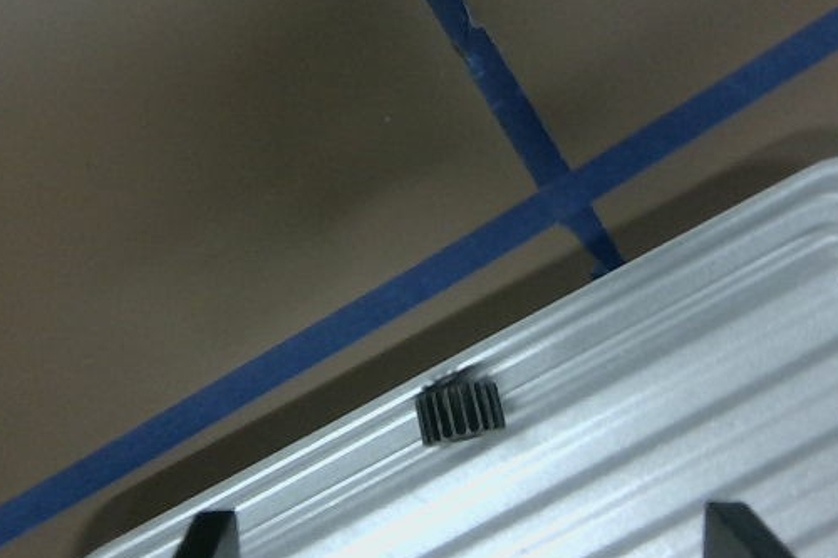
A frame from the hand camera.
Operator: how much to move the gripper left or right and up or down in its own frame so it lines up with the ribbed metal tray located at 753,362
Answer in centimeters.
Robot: right 7.9 centimeters and up 2.2 centimeters
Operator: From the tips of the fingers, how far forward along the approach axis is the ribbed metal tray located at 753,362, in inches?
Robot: 1.9 inches
